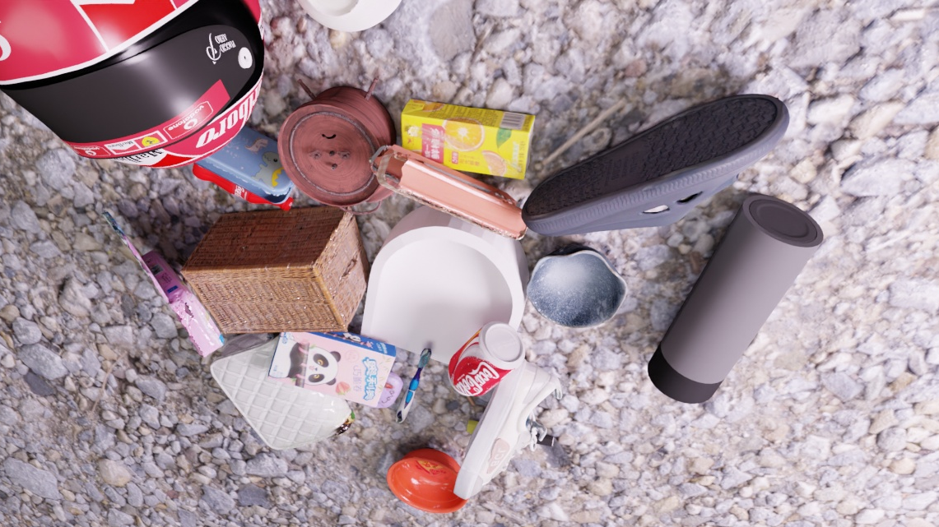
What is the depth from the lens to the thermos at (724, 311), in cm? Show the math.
Edge pixels: (793, 205), (673, 398)
True span across the view ≈ 24.7 cm
Span in pixels = √((793 - 673)² + (398 - 205)²) = 227 px
Focal length ≈ 760 px
Depth = focal length × true span / span in pixels = 760 × 24.7 / 227 = 82.7 cm
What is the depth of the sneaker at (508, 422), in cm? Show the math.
Edge pixels: (531, 362), (467, 499)
True span across the view ≈ 20.4 cm
Span in pixels = √((531 - 467)² + (499 - 362)²) = 151 px
Depth = focal length × true span / span in pixels = 760 × 20.4 / 151 = 102.7 cm
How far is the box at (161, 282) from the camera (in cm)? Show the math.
Edge pixels: (107, 211), (207, 356)
True span across the view ≈ 21.9 cm
Span in pixels = √((207 - 107)² + (356 - 211)²) = 176 px
Depth = focal length × true span / span in pixels = 760 × 21.9 / 176 = 94.6 cm
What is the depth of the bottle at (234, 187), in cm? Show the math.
Edge pixels: (192, 172), (291, 207)
True span across the view ≈ 12.4 cm
Span in pixels = √((291 - 192)² + (207 - 172)²) = 105 px
Depth = focal length × true span / span in pixels = 760 × 12.4 / 105 = 89.8 cm
